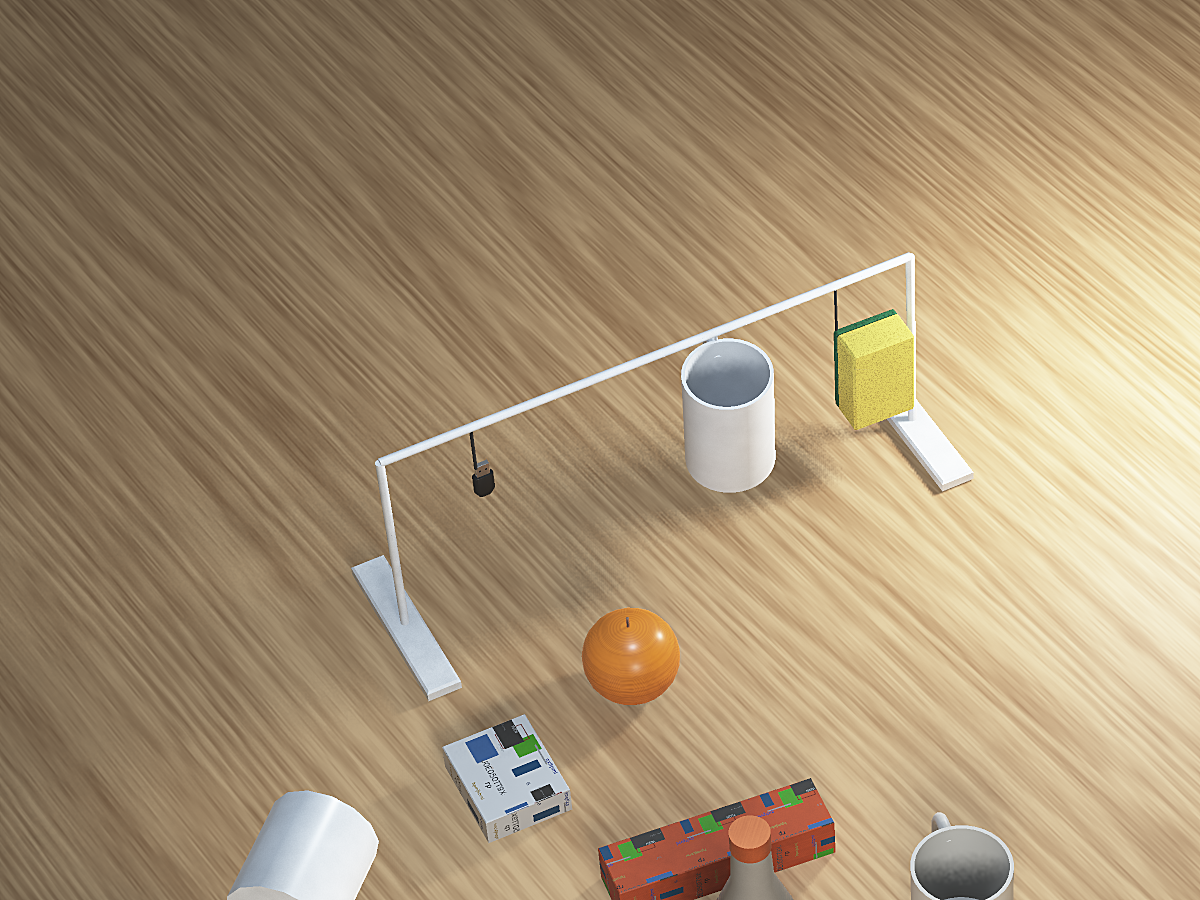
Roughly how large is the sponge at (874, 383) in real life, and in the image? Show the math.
True size ≈ 9.4 cm
Opposite edges: (874, 316), (874, 422)
Size in pixels = 422 − 316 = 106 px
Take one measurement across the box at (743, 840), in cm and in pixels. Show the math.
True size ≈ 18.3 cm
Opposite edges: (606, 886), (828, 813)
Size in pixels = √((828 − 606)² + (886 − 813)²) = 234 px
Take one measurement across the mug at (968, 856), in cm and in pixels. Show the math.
True size ≈ 7.4 cm
Opposite edges: (912, 856), (1011, 856)
Size in pixels = 1011 − 912 = 99 px
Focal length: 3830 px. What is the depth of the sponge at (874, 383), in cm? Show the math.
Depth = focal length × true size ÷ size in pixels = 3830 × 9.4 ÷ 106 = 339.6 cm
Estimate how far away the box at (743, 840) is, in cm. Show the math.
Depth = focal length × true size ÷ size in pixels = 3830 × 18.3 ÷ 234 = 299.5 cm
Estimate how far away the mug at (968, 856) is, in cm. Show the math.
Depth = focal length × true size ÷ size in pixels = 3830 × 7.4 ÷ 99 = 286.3 cm
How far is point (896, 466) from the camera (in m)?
3.279
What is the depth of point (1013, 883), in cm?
287.1
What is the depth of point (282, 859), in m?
2.487
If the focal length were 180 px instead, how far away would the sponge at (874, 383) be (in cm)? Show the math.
Depth = focal length × true size ÷ size in pixels = 180 × 9.4 ÷ 106 = 16.0 cm
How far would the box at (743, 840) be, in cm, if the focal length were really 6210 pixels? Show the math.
Depth = focal length × true size ÷ size in pixels = 6210 × 18.3 ÷ 234 = 485.7 cm
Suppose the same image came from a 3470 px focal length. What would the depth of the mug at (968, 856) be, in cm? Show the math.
Depth = focal length × true size ÷ size in pixels = 3470 × 7.4 ÷ 99 = 259.4 cm
